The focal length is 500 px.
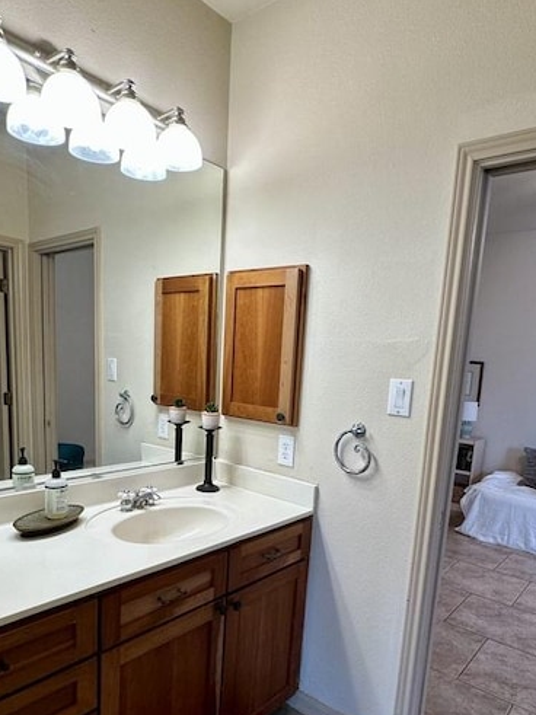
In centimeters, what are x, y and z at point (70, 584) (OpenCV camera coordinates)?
(-46, 53, 107)

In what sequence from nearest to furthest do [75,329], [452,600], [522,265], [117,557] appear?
1. [117,557]
2. [75,329]
3. [452,600]
4. [522,265]

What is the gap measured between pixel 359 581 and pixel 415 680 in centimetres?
37

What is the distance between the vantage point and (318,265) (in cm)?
186

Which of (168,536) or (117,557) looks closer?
(117,557)

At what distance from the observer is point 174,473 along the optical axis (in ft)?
6.58

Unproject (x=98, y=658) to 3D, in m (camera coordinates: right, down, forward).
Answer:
(-0.42, 0.74, 1.09)

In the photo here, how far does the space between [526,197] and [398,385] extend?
287cm

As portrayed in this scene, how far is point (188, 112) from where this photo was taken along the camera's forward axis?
2020 millimetres

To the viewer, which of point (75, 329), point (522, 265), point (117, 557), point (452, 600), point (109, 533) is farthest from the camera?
point (522, 265)

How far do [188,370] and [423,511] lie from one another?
1.10 m

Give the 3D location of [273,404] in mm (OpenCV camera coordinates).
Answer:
(18, 199, 1912)

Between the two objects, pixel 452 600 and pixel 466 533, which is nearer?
pixel 452 600

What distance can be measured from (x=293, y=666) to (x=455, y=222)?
5.49 feet

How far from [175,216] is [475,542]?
11.1ft

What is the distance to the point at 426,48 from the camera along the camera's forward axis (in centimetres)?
165

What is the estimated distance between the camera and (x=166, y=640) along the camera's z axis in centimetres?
125

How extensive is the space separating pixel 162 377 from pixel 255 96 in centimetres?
113

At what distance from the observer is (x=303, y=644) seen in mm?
1820

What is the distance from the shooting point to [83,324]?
1.84 meters

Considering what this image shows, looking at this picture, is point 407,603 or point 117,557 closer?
point 117,557

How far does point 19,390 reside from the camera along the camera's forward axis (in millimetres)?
1605

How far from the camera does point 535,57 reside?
146cm
